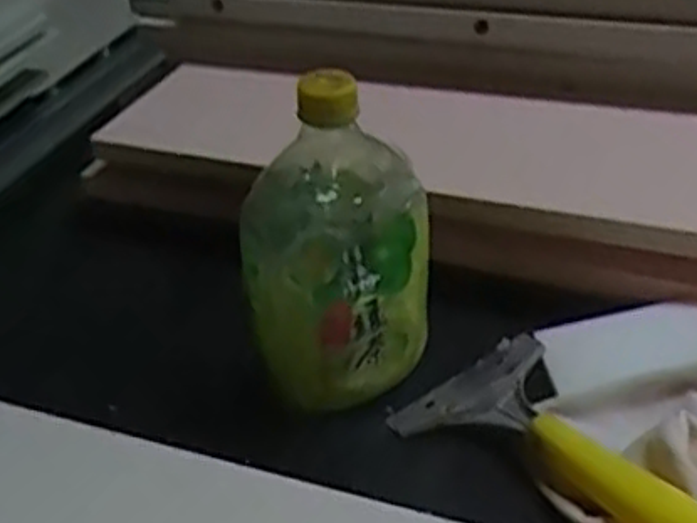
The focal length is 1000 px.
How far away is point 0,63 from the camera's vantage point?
1764 millimetres

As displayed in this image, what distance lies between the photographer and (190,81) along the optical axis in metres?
0.80

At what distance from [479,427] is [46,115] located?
1623 millimetres

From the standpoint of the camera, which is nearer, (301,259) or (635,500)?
(635,500)

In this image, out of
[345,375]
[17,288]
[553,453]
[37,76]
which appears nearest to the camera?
[553,453]

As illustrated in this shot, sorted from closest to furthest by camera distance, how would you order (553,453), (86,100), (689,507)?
(689,507)
(553,453)
(86,100)

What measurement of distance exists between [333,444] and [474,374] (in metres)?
0.09

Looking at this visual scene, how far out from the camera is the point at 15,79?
1.83 metres

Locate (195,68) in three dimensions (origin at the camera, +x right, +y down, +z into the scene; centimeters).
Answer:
(-12.3, -15.6, 80.9)

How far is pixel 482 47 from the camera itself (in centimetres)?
73.4

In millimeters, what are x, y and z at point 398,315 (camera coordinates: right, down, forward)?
(28, 30, 559)

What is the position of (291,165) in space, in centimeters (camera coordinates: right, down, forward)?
(-3.1, -5.2, 54.5)

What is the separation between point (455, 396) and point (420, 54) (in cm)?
28.3

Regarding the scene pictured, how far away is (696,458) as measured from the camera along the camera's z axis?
0.48 m

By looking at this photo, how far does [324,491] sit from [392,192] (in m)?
0.16

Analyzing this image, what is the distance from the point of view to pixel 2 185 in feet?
6.23

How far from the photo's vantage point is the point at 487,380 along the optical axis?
1.854 feet

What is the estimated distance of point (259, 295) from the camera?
0.54m

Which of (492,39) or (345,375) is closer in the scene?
(345,375)

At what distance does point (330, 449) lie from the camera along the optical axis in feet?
1.84

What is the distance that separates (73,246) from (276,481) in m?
0.31

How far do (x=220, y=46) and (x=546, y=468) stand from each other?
1.566 feet

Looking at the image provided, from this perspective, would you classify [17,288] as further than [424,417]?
Yes
